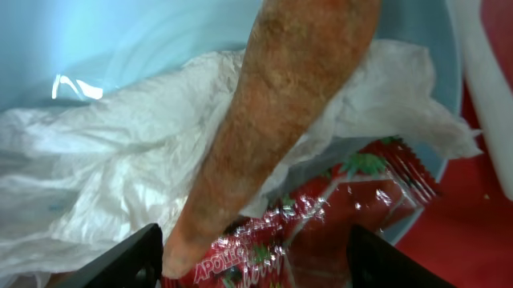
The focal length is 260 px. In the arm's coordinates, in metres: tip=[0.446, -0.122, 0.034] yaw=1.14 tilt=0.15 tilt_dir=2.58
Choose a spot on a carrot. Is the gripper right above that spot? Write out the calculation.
Carrot: at (310, 37)
Spot straight below the gripper: (254, 213)
Gap right in the picture ≈ 0.014 m
Gap up in the picture ≈ 0.067 m
Picture right, in the arm's axes = (cos(yaw), sin(yaw)) = (cos(1.14), sin(1.14)) = (0.418, 0.909)
Picture up, in the arm's axes = (-sin(yaw), cos(yaw)) = (-0.909, 0.418)
Move = gap right * picture right + gap up * picture up = 0.014 * (0.418, 0.909) + 0.067 * (-0.909, 0.418) = (-0.055, 0.041) m
Goal = tip + move = (0.446, -0.122) + (-0.055, 0.041) = (0.391, -0.081) m
Distance to move = sqrt((-0.055)^2 + 0.041^2) = 0.069 m
Lined up (within 0.02 m)? 0.069 >= 0.02, so no
